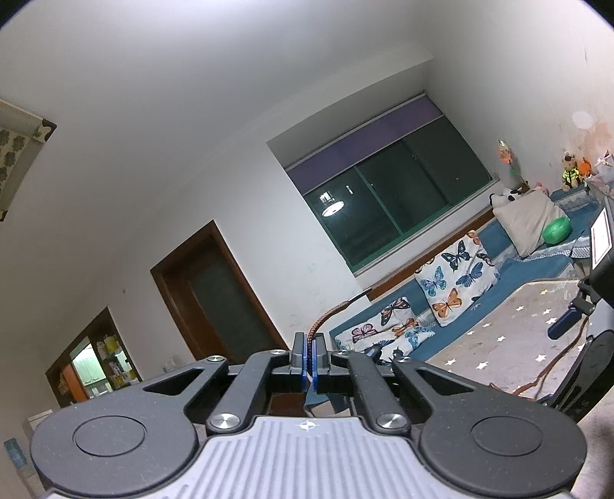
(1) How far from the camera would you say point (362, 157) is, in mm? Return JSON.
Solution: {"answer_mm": 2902}
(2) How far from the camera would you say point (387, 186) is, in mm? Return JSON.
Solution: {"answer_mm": 2879}
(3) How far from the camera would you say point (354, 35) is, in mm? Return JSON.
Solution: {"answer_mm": 1894}
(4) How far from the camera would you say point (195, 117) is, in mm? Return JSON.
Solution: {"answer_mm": 2021}
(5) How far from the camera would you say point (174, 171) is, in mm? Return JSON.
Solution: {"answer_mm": 2432}
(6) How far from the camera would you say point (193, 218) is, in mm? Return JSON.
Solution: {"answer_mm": 2452}
